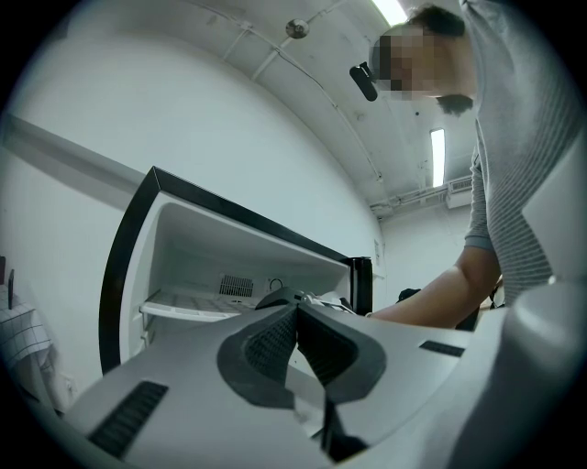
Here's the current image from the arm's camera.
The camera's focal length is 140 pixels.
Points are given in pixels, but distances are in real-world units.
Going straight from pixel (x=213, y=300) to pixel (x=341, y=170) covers 2.44 m.
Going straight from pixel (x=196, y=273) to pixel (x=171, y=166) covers 0.64 m.
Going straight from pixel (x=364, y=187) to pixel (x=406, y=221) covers 1.66 m.
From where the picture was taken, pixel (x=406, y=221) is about 3.00 m away.
